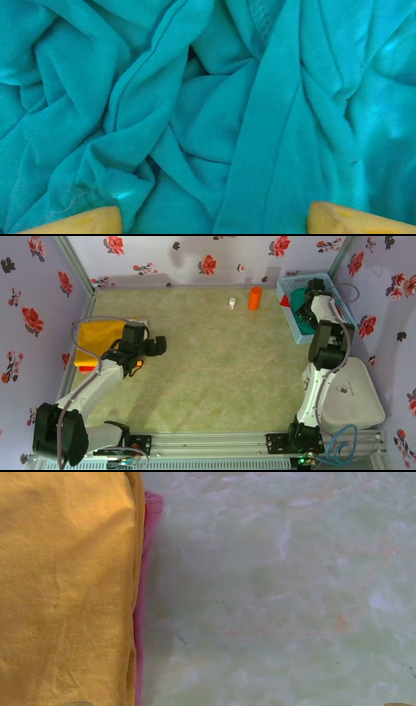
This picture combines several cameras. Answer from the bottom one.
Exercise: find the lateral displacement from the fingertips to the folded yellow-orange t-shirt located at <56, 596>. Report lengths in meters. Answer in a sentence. With respect to the gripper tips, the lateral displacement of the folded yellow-orange t-shirt located at <56, 596> is 0.10 m to the left.
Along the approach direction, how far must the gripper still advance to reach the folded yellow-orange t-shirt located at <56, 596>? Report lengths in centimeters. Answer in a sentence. The gripper's remaining advance to be level with the folded yellow-orange t-shirt located at <56, 596> is 8 cm.
